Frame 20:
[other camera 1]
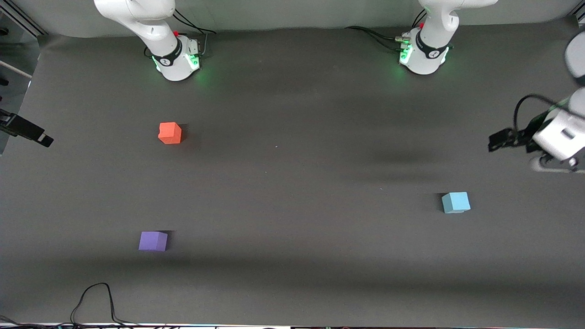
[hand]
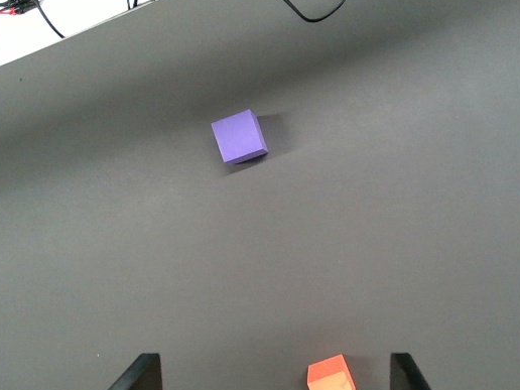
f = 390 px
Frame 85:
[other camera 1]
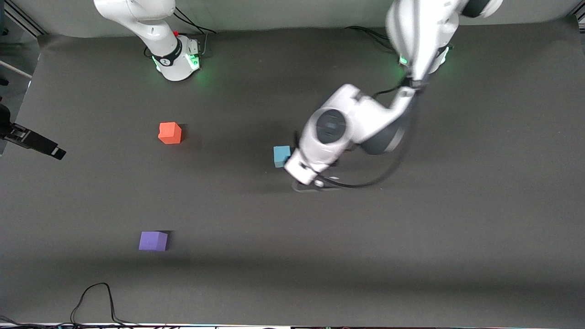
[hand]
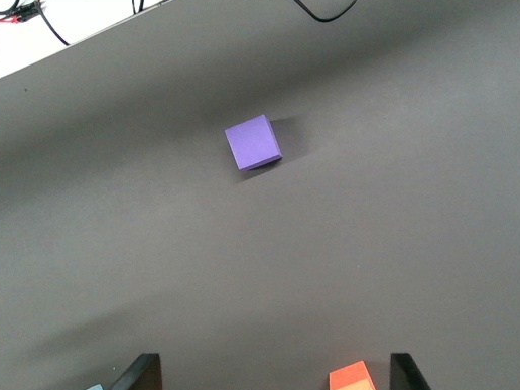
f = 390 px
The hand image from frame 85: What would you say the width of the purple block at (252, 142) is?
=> I'd estimate 2.6 in.
